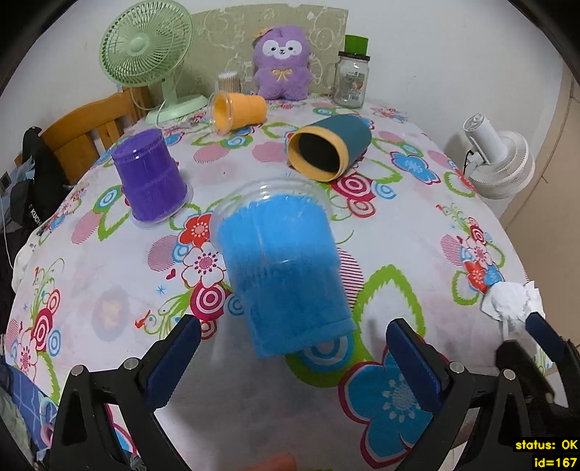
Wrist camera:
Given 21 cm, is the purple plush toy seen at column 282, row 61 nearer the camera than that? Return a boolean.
False
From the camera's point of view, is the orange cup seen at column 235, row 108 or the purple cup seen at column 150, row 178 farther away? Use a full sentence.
Of the purple cup seen at column 150, row 178 and the orange cup seen at column 235, row 108, the more remote from the camera is the orange cup.
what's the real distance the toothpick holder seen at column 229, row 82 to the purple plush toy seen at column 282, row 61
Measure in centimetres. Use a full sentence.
A string stretched from the toothpick holder seen at column 229, row 82 to the purple plush toy seen at column 282, row 61 would measure 15.4 cm.
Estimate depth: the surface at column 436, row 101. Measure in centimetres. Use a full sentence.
From where the picture was taken, the surface at column 436, row 101 is about 48.9 cm away.
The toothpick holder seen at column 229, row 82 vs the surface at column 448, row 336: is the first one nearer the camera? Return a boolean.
False
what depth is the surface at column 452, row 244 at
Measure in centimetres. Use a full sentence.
Relative to the camera, the surface at column 452, row 244 sits at a depth of 18.8 cm.
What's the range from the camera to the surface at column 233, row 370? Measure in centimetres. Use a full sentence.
The estimated depth of the surface at column 233, row 370 from the camera is 12.1 cm.
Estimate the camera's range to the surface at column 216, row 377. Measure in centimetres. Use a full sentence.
Seen from the camera, the surface at column 216, row 377 lies at a depth of 11.7 cm.
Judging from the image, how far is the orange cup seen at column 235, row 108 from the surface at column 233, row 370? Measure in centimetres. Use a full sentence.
Between the orange cup seen at column 235, row 108 and the surface at column 233, row 370, the distance is 32.6 cm.
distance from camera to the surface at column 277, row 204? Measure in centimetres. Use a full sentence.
The depth of the surface at column 277, row 204 is 10.3 cm.
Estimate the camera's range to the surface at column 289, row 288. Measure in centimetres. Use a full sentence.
The photo places the surface at column 289, row 288 at a depth of 9.4 cm.
